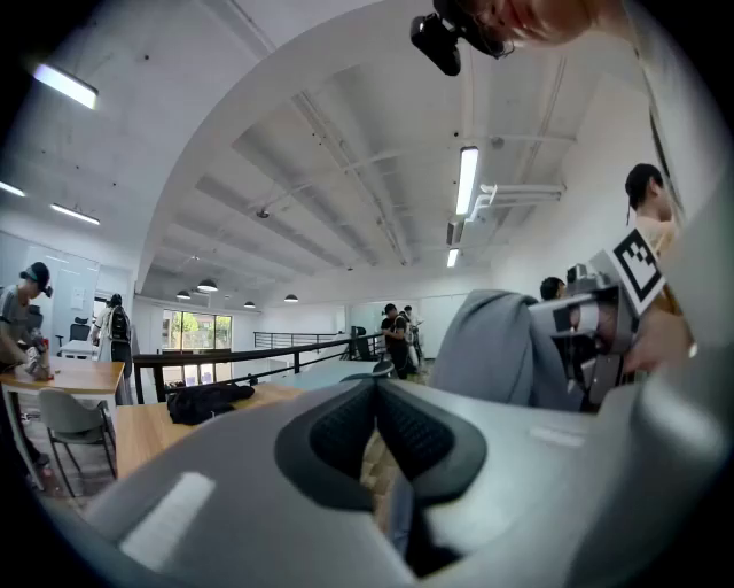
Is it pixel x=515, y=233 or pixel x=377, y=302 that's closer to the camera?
pixel x=515, y=233

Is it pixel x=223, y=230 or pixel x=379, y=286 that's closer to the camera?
pixel x=223, y=230

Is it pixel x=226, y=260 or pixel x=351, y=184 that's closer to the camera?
pixel x=351, y=184

